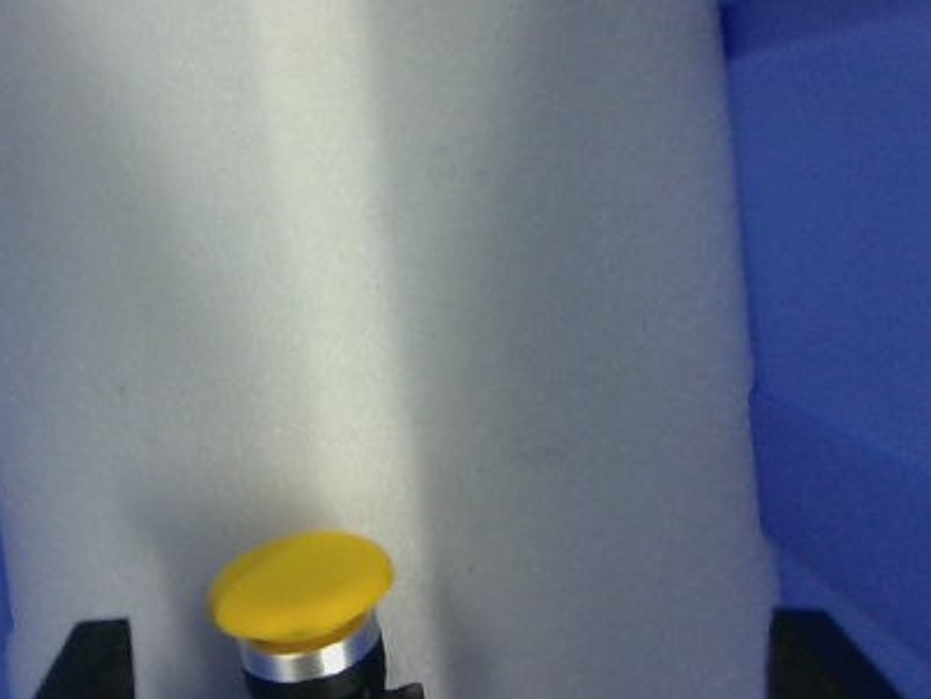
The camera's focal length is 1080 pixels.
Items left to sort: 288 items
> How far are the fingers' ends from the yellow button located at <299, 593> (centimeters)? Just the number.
6.2
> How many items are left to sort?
288 items
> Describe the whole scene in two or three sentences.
A pale, soft-looking surface fills most of the view, with blue panels along the right side. Near the bottom, left of centre, is an object with a round yellow top, a silver ring and a black body, partly cut off by the edge of the photo. Dark shapes that look like gripper fingers show in the two lower corners.
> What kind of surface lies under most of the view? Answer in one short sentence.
It is a pale, whitish-grey surface that looks like foam or padding.
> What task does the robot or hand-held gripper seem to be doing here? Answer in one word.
Picking
